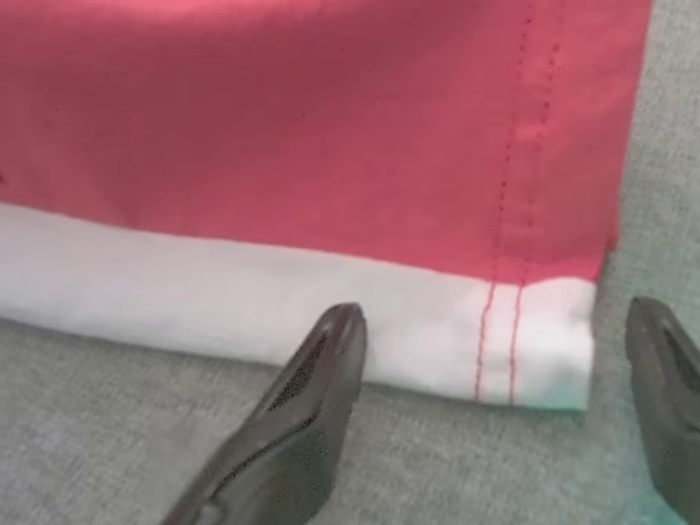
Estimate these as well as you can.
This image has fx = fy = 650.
Prompt: Depth of the point at column 286, row 109 from the viewer? Reply in plain English.
Response: That's 11.0cm.

Prompt: Need depth of the point at column 243, row 89 from the camera. Reply in plain English.
Response: Its depth is about 10.9cm.

Prompt: Tell me if the point at column 50, row 341 is beyond 9cm from the camera. Yes or no?
Response: Yes

Prompt: In this picture, how far from the camera is the point at column 532, row 100? Reply in plain English.
Response: The camera is 9.8cm from the point at column 532, row 100.

